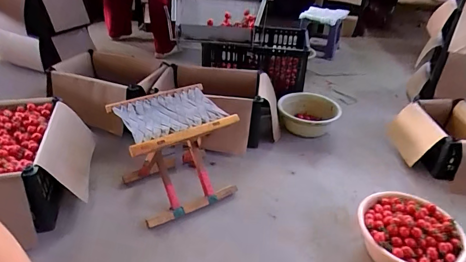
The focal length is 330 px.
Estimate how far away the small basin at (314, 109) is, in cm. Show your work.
Edges: (278, 112), (342, 112)
Physical size ≈ 27.5 cm
Size in the image = 342 − 278 = 64 px
Depth = focal length × physical size / size in the image = 330 × 27.5 / 64 = 141.8 cm
